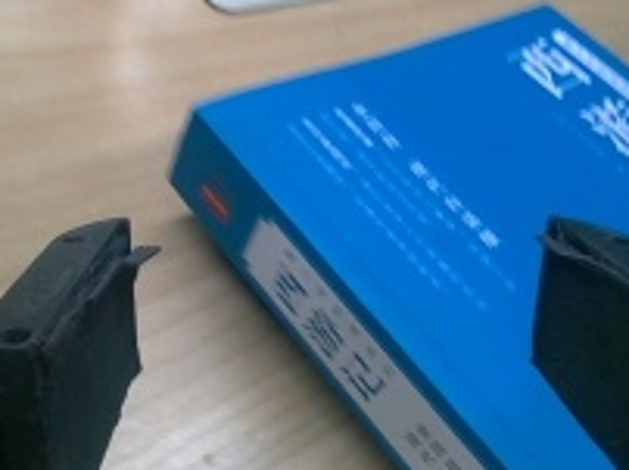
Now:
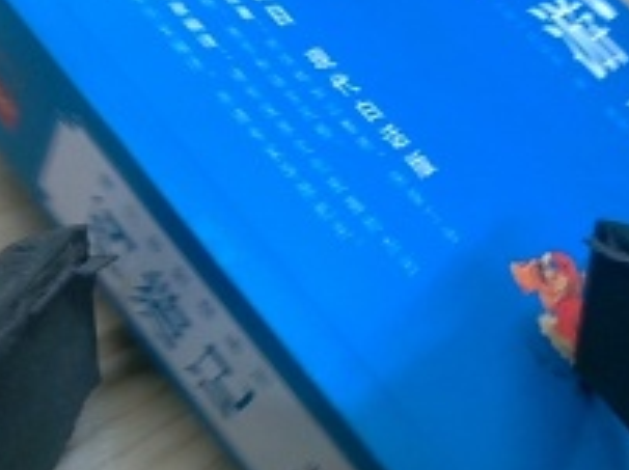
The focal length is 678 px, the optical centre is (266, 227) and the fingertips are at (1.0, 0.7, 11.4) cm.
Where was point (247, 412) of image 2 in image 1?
[379, 395]
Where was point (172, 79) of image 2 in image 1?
[326, 189]
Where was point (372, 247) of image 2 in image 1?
[456, 293]
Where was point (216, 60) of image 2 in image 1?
[352, 177]
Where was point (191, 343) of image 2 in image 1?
[344, 353]
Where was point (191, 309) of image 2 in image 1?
[344, 331]
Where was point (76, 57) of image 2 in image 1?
[269, 179]
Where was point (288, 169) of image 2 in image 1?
[400, 244]
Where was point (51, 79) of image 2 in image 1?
[255, 193]
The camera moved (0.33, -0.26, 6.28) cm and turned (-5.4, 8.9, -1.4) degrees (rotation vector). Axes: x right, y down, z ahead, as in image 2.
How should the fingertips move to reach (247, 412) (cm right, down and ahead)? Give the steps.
Same point in image 1: (379, 395)
Lens distortion: small
With the camera's turn undone = (379, 395) rotated by (5.4, -8.9, 1.4) degrees = (268, 328)
Disparity in y = 328 - 412 = -84 px
Pixels from centre = 328 - 227 = 101 px
Depth = (focal length · move down - pixels from centre · move ahead) / disparity = (678 · (-0.26) - 101 · 6.28) / (-84) = (-176.28 - 634.28) / (-84) = -810.56 / (-84) = 9.6 cm
Right of the camera = (x - centre x) · depth / focal length = (247 - 266) · 9.6 / 678 = -0.3 cm
Down from the camera = (y - centre y) · depth / focal length = (412 - 227) · 9.6 / 678 = 2.6 cm
Offset = (right, down, depth) - fingertips = (-0.3, 2.6, 9.6) - (1.0, 0.7, 11.4) = (-1.3, 1.9, -1.8) cm
Between the fingers? maybe
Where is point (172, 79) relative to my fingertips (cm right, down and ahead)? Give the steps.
Same point in image 1: (326, 189)
Lens distortion: small
With the camera's turn undone = (326, 189) rotated by (5.4, -8.9, 1.4) degrees = (222, 125)
Disparity in x = 222 - 172 = 50 px
Pixels from centre = 222 - 266 = -44 px
Depth = (focal length · move right - pixels from centre · move ahead) / disparity = (678 · 0.33 - (-44) · 6.28) / 50 = (223.74 - (-276.32)) / 50 = 500.06 / 50 = 10.0 cm
Right of the camera = (x - centre x) · depth / focal length = (172 - 266) · 10.0 / 678 = -1.4 cm
Down from the camera = (y - centre y) · depth / focal length = (79 - 227) · 10.0 / 678 = -2.2 cm
Offset = (right, down, depth) - fingertips = (-1.4, -2.2, 10.0) - (1.0, 0.7, 11.4) = (-2.4, -2.9, -1.4) cm
Between the fingers? no
